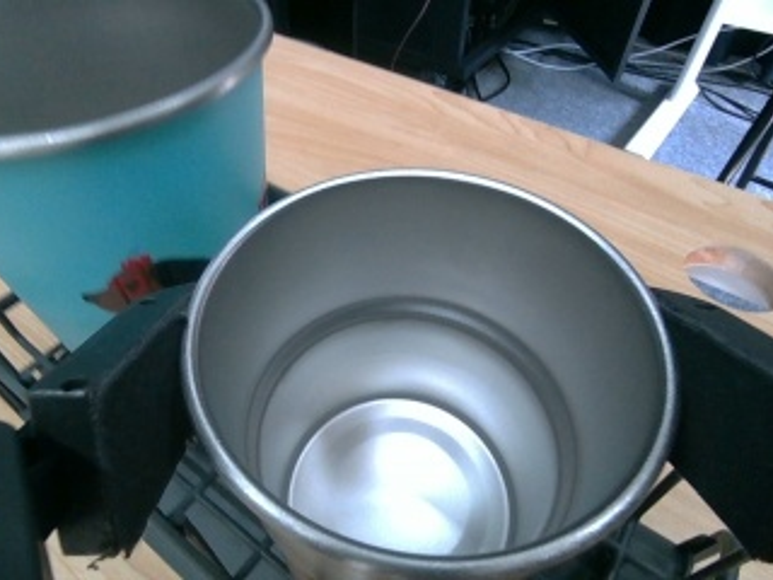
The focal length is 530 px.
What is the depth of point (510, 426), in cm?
12.1
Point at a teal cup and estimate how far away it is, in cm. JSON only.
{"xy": [78, 182], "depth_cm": 9.0}
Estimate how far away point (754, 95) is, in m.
1.631
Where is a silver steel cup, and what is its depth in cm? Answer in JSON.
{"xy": [431, 399], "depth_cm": 13.3}
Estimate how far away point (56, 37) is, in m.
0.137
